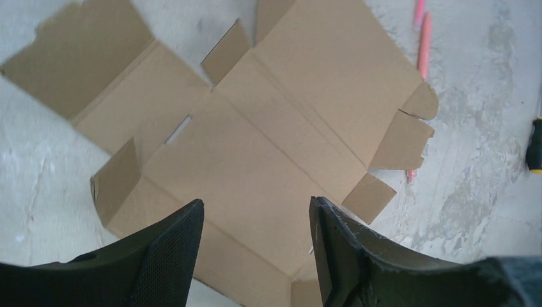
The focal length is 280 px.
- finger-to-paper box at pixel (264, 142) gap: 4.4 inches
